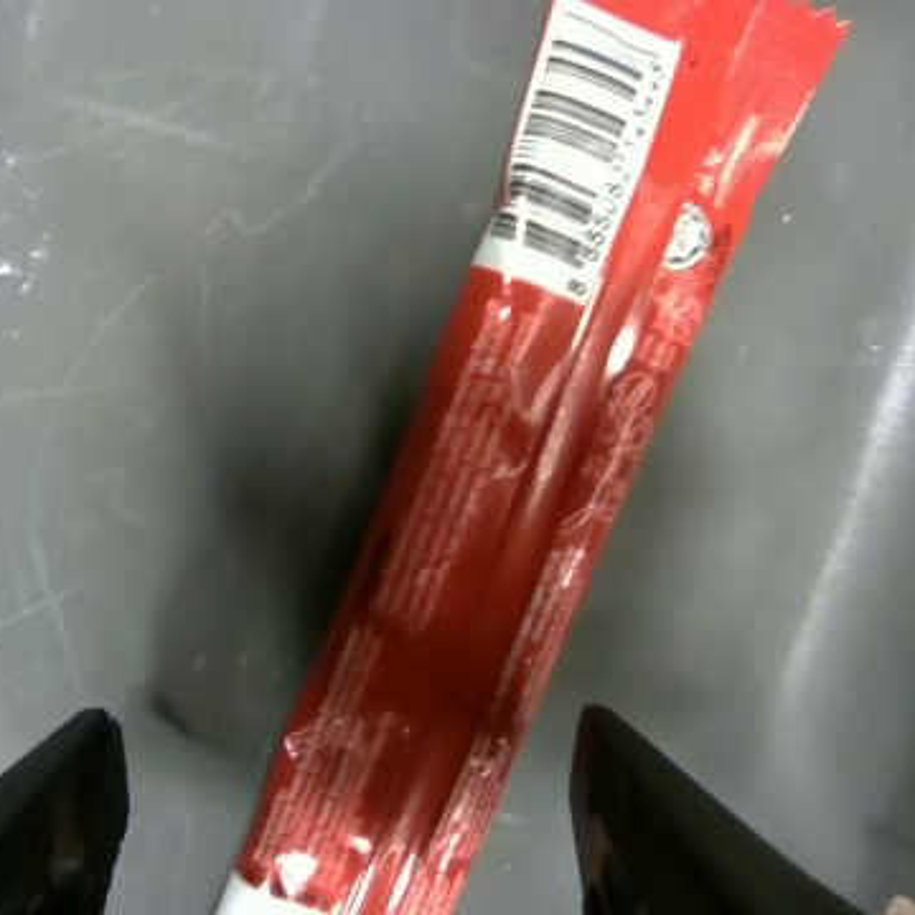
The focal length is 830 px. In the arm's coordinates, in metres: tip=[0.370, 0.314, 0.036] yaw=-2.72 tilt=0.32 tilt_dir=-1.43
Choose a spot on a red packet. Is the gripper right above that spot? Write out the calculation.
Red packet: at (402, 738)
Where the gripper would land: (335, 721)
Gap right in the image ≈ 0.008 m
Gap up in the image ≈ -0.001 m
Image right, in the arm's axes = (cos(yaw), sin(yaw)) = (cos(-2.72), sin(-2.72)) = (-0.912, -0.409)
Image up, in the arm's axes = (-sin(yaw), cos(yaw)) = (0.409, -0.912)
Move = gap right × image right + gap up × image up = 0.008 × (-0.912, -0.409) + (-0.001) × (0.409, -0.912) = (-0.008, -0.002) m
New position = tip + move = (0.370, 0.314) + (-0.008, -0.002) = (0.362, 0.312) m
Distance to move = √((-0.008)² + (-0.002)²) = 0.008 m
Lined up (within 0.02 m)? 0.008 < 0.02, so yes
